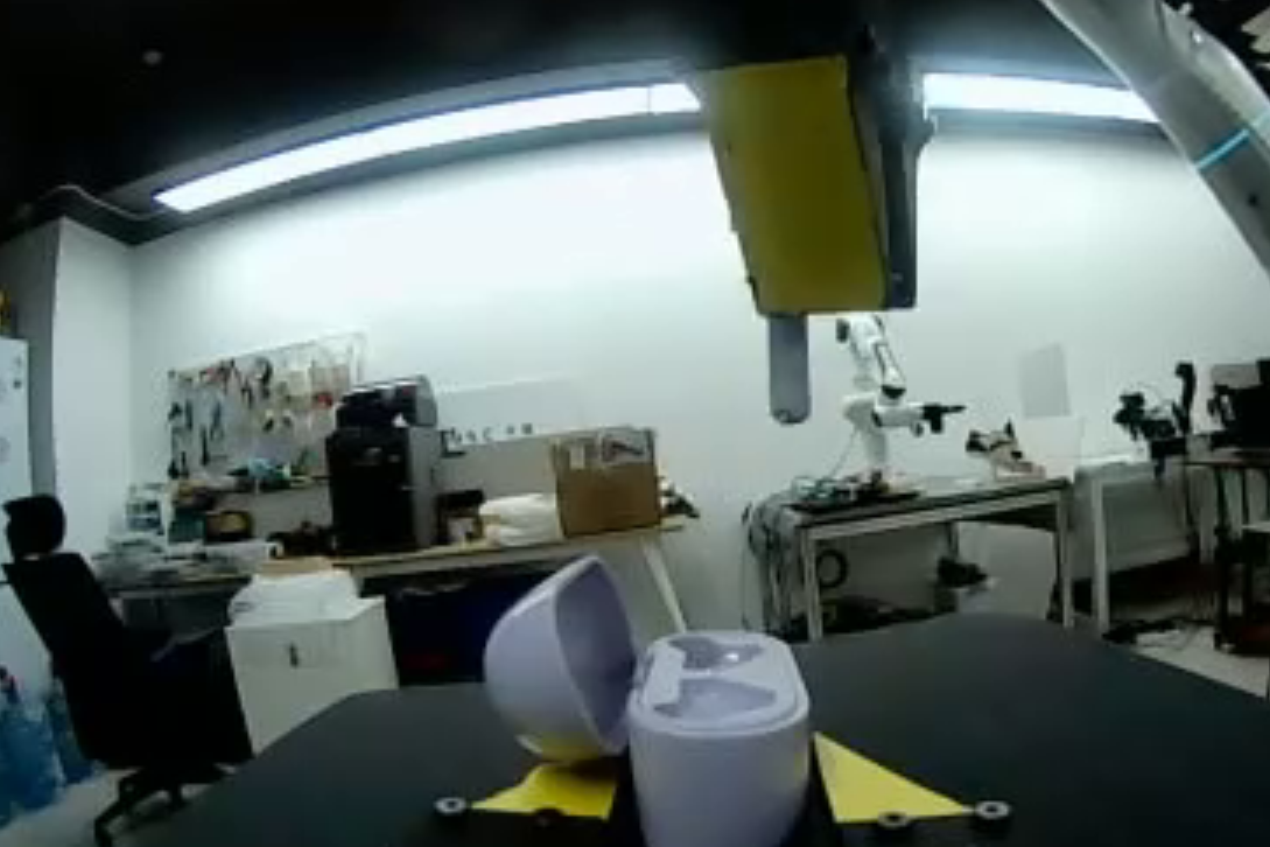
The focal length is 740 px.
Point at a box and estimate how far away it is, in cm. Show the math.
Position in the image: (600, 467)
Opposite edges: (557, 486), (655, 474)
Size in the image = √((655 − 557)² + (486 − 474)²) = 99 px
True size ≈ 33.0 cm
Distance = focal length × true size ÷ size in the image = 740 × 33.0 ÷ 99 = 246.7 cm
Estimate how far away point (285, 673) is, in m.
1.83
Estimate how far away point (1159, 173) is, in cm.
327.2
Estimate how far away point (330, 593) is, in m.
2.00
